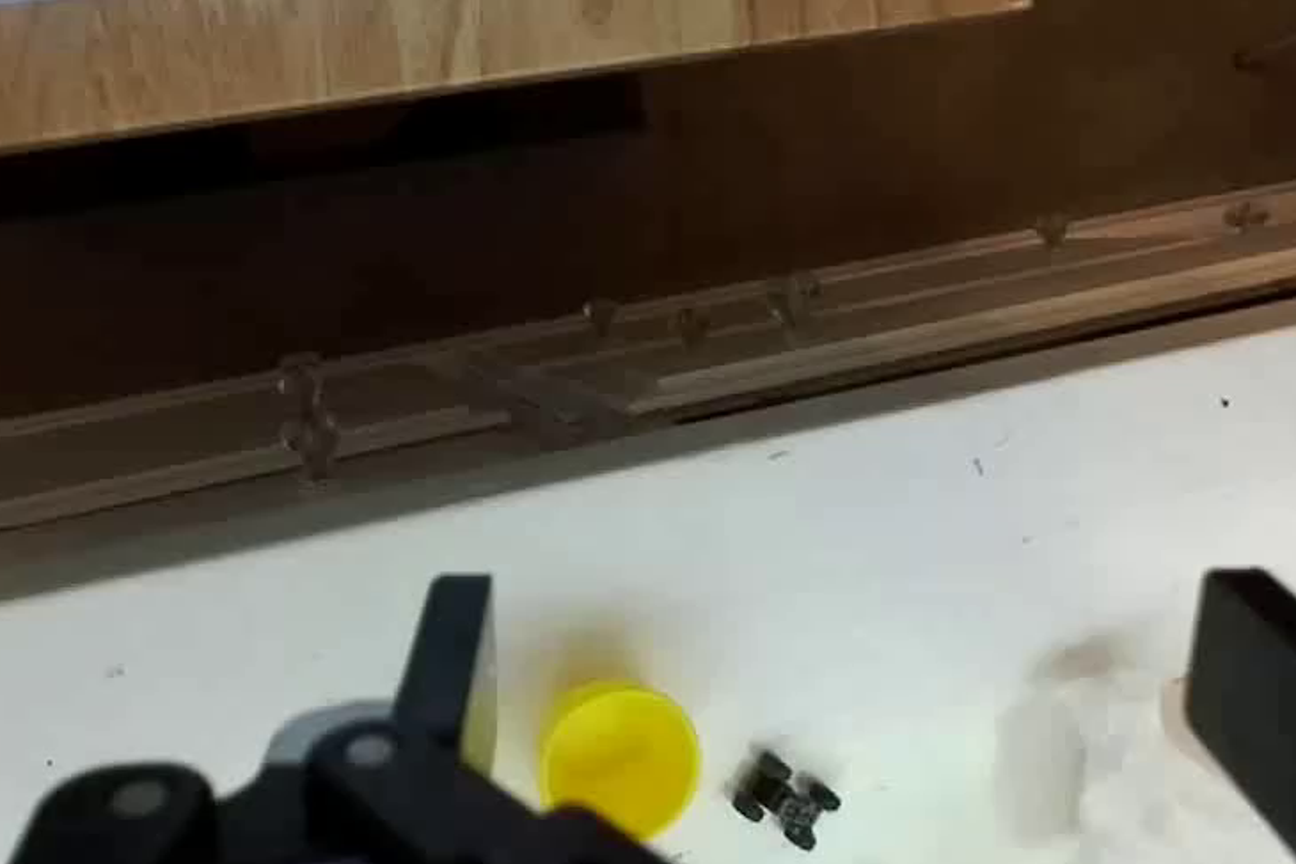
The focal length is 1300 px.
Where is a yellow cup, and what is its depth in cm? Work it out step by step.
Position in the image: (624, 740)
Edge pixels: (547, 730), (694, 782)
Size in the image = sqrt((694 - 547)**2 + (782 - 730)**2) = 156 px
Physical size ~ 5.6 cm
Distance = focal length * physical size / size in the image = 1300 * 5.6 / 156 = 46.7 cm
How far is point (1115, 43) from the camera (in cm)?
143.9
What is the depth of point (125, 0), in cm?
49.4
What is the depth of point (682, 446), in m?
0.486
